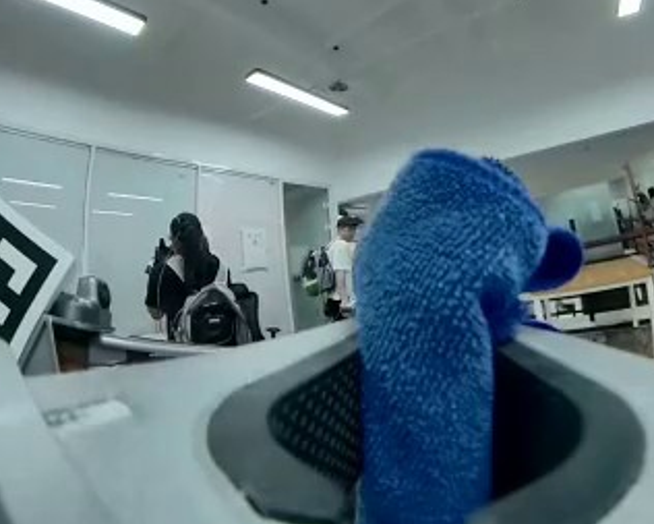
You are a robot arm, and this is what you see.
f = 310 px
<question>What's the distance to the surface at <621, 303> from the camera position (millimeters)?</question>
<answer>Looks like 2652 mm.</answer>
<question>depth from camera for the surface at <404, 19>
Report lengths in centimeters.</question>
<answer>Depth: 247.7 cm.</answer>
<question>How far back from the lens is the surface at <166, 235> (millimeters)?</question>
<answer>Roughly 3138 mm.</answer>
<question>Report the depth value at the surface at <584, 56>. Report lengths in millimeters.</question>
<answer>Estimated at 2118 mm.</answer>
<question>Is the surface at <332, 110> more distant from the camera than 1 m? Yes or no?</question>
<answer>Yes</answer>
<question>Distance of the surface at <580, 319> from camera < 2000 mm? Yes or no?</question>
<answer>No</answer>
